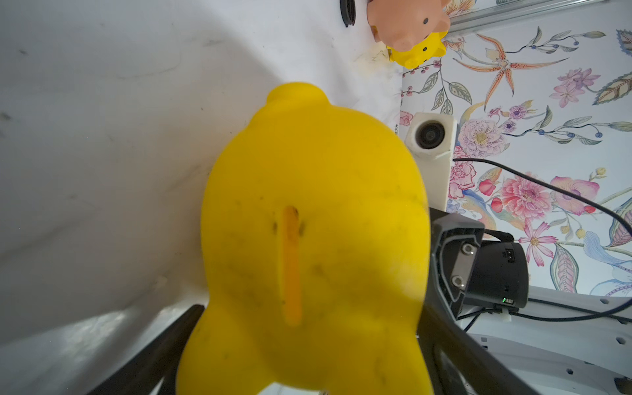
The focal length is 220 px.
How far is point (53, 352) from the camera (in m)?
0.068
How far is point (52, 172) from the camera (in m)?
0.065
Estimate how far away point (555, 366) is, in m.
0.220
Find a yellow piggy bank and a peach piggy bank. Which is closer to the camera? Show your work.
Yellow piggy bank: at (431, 47), depth ≈ 43.5 cm
Peach piggy bank: at (402, 21), depth ≈ 30.5 cm
Compare the depths: 30.5 < 43.5
Closer: peach piggy bank
